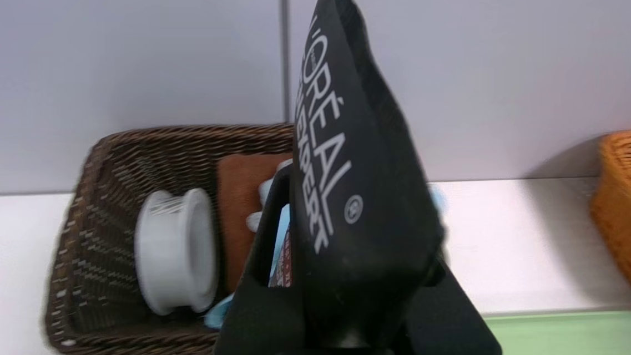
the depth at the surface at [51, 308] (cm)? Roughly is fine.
25 centimetres.
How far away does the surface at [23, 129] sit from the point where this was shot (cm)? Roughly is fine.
34 centimetres.
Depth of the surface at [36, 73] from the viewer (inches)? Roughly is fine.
11 inches.
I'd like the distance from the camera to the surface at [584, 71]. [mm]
341 millimetres.
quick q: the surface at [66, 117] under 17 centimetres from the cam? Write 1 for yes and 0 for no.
0
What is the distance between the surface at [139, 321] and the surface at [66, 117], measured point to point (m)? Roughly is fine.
0.21 metres.
